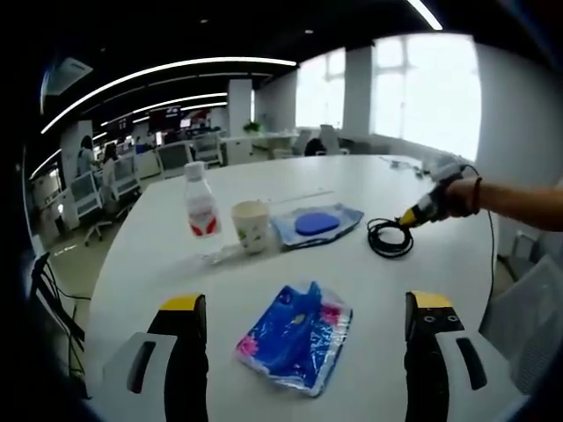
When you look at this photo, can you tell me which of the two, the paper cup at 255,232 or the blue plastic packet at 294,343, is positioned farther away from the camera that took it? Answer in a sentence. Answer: Between the blue plastic packet at 294,343 and the paper cup at 255,232, the one that lies farther from the camera is the paper cup.
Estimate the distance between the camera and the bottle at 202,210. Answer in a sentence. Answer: From the lens, the bottle at 202,210 is about 257 millimetres away.
